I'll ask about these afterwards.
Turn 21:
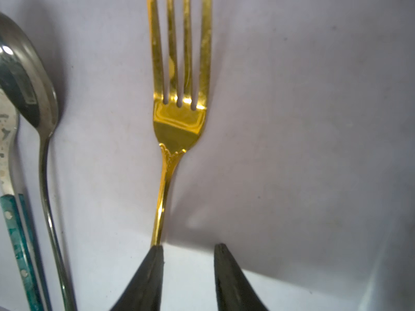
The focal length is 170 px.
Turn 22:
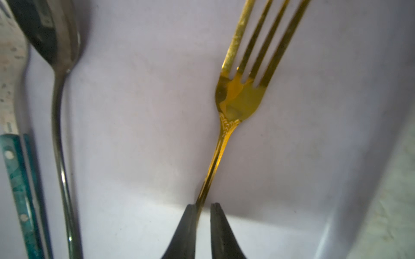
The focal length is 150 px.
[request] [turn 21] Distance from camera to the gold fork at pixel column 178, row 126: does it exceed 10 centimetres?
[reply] Nope.
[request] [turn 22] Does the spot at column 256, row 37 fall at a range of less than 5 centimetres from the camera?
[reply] Nope.
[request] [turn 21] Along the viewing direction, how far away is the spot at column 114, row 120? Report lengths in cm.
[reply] 8.9 centimetres.
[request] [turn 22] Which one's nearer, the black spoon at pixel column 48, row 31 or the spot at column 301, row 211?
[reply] The black spoon at pixel column 48, row 31.
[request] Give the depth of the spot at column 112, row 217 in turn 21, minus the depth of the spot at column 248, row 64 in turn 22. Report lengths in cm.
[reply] 2.2 centimetres.
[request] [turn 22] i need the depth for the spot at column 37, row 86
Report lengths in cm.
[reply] 9.3 centimetres.
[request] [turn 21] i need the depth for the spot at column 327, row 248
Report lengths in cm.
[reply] 8.7 centimetres.
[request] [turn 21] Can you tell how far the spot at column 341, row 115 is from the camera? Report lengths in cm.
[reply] 7.4 centimetres.
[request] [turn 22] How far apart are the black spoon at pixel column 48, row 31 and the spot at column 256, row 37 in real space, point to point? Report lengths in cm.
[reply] 10.8 centimetres.
